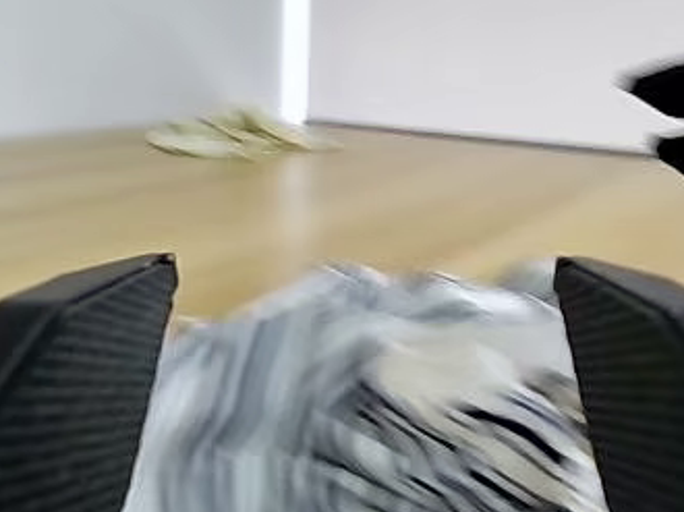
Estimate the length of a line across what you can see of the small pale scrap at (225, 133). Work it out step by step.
Physical size ≈ 22.1 cm
Opposite edges: (148, 133), (307, 133)
Size in the image = 307 - 148 = 159 px
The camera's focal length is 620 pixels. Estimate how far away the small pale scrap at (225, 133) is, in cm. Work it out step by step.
Distance from the camera = focal length · physical size / size in the image = 620 · 22.1 / 159 = 86.2 cm
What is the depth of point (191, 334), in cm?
25.8
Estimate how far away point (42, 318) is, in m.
0.068
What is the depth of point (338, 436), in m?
0.211
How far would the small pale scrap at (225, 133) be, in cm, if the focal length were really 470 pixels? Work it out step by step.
Distance from the camera = focal length · physical size / size in the image = 470 · 22.1 / 159 = 65.3 cm
